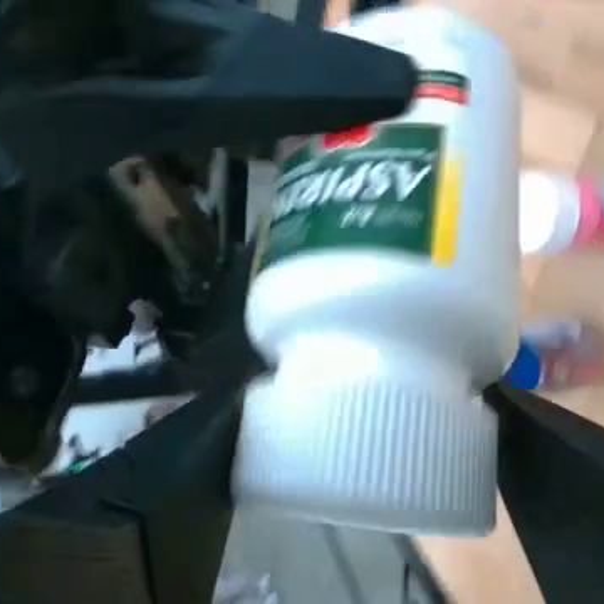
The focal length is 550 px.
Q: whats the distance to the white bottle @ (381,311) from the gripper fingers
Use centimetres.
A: 3.1
